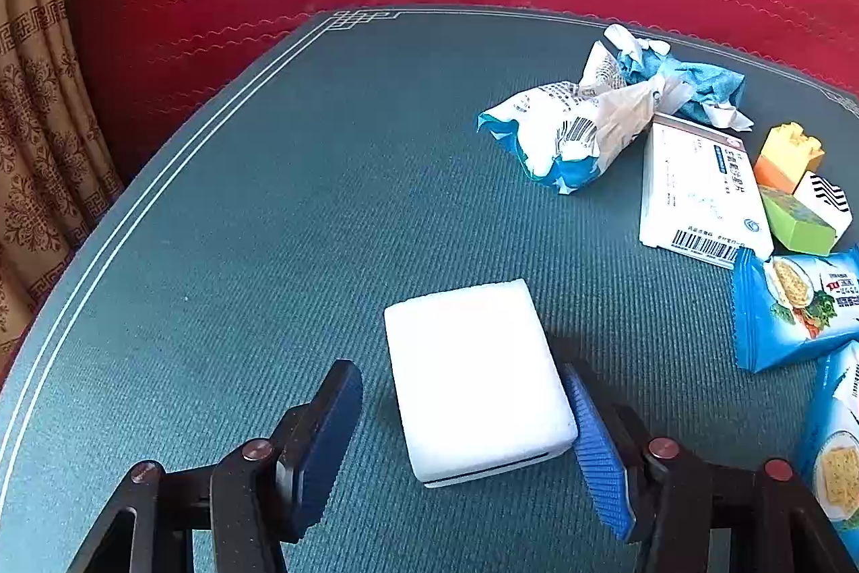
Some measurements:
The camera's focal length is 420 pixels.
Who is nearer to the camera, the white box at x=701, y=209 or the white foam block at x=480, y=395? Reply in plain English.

Weighing the white box at x=701, y=209 against the white foam block at x=480, y=395 for camera distance, the nearer is the white foam block.

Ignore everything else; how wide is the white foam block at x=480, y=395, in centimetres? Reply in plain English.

Measured across, the white foam block at x=480, y=395 comes to 4.2 centimetres.

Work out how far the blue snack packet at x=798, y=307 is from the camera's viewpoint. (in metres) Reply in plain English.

In this image, the depth of the blue snack packet at x=798, y=307 is roughly 0.126 metres.

